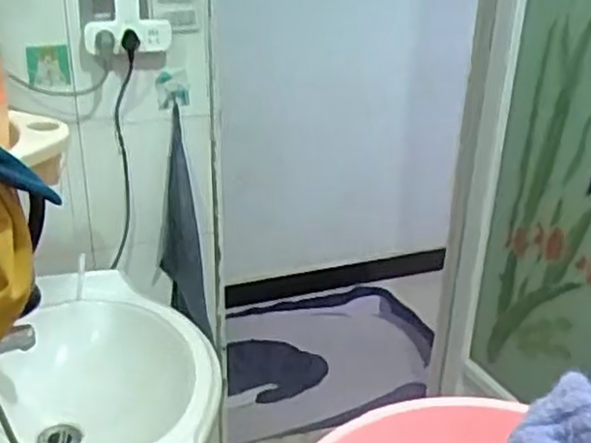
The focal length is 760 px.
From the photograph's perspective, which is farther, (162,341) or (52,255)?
(52,255)

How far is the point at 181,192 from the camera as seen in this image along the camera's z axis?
141.1 cm

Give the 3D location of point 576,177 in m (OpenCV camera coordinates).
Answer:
(0.483, -0.074, 1.383)

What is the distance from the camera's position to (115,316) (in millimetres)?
1113

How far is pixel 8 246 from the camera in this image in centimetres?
45.2

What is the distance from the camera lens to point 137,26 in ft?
4.090

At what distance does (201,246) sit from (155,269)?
4.04 inches

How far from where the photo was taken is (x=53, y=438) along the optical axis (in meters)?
1.047

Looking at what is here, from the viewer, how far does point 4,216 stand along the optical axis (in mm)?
448

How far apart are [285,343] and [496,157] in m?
0.947

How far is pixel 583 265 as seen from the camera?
1.438 meters

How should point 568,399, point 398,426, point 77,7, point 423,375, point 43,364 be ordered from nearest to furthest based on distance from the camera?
point 568,399
point 398,426
point 43,364
point 77,7
point 423,375

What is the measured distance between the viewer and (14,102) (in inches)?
48.38

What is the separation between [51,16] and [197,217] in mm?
445

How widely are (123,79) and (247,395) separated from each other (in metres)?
1.128

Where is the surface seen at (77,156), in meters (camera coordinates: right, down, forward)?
(-0.380, -0.115, 1.316)

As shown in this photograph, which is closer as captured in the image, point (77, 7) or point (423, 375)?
point (77, 7)

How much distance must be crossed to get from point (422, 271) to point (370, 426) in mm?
2210

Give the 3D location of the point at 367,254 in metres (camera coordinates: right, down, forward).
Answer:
(0.254, 0.121, 2.765)

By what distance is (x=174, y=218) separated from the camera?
1422 millimetres

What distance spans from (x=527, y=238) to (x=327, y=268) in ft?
4.015

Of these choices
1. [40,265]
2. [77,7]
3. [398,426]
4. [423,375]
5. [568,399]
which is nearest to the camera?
[568,399]

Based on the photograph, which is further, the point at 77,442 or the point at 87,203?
the point at 87,203
